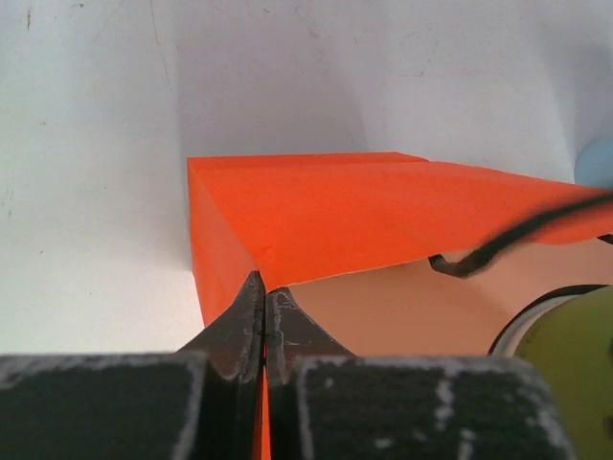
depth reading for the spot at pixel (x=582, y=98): 0.578 meters
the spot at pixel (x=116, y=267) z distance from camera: 0.365 meters
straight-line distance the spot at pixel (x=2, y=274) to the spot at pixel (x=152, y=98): 0.211 meters
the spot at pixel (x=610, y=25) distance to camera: 0.609 meters
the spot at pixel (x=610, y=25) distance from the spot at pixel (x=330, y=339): 0.735 meters
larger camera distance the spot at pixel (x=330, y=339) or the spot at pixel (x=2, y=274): the spot at pixel (x=2, y=274)
